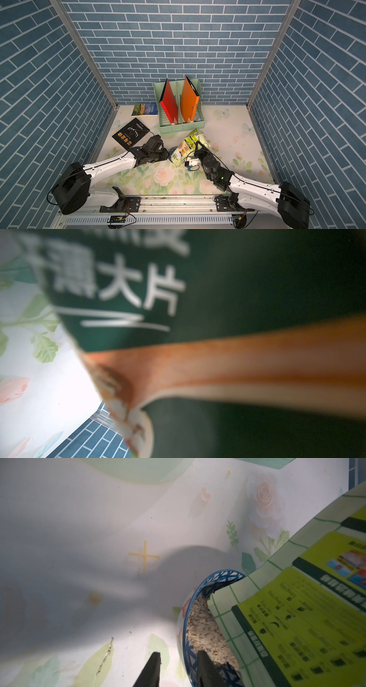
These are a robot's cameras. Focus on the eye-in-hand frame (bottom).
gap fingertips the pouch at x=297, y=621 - 8.9 centimeters
